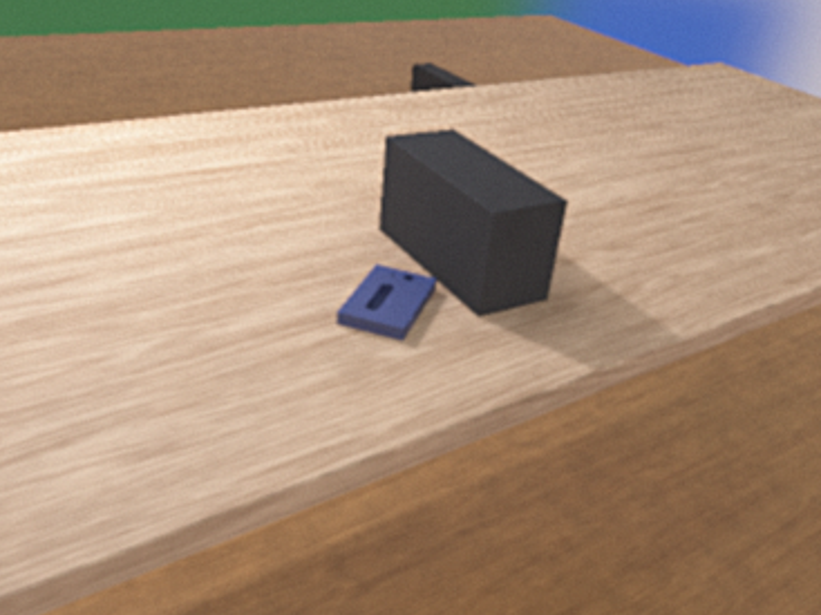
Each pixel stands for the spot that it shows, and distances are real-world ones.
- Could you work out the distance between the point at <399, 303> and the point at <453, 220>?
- about 0.103m
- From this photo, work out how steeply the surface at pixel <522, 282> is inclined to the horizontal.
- about 90 degrees
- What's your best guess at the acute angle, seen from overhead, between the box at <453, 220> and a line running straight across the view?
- about 60 degrees
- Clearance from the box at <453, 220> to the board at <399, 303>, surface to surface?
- about 0.011m
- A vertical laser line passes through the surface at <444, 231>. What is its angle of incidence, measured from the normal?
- about 90 degrees
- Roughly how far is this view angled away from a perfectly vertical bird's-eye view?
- about 59 degrees
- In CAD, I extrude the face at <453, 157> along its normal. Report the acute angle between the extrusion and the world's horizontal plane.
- about 90 degrees
